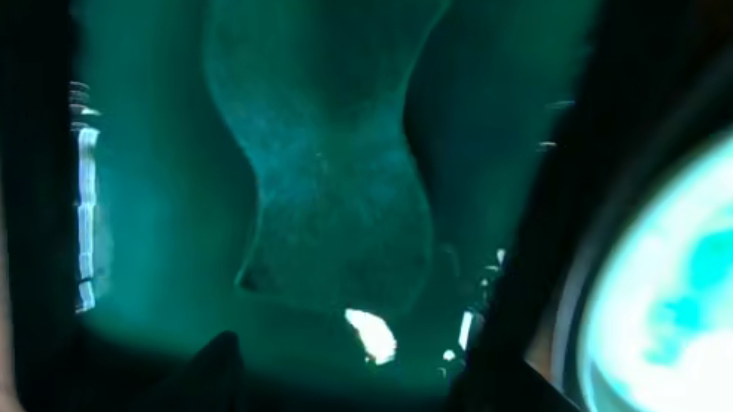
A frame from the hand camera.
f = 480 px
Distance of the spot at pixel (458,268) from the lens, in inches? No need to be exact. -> Looks like 8 in.
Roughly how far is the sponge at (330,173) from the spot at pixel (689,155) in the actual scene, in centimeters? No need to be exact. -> I get 13 cm.
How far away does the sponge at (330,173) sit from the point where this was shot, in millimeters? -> That's 151 mm.
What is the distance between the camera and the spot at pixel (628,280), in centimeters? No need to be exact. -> 20 cm, roughly.
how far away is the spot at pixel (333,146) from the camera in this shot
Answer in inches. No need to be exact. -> Maybe 6 in.
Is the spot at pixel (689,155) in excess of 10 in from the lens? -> no
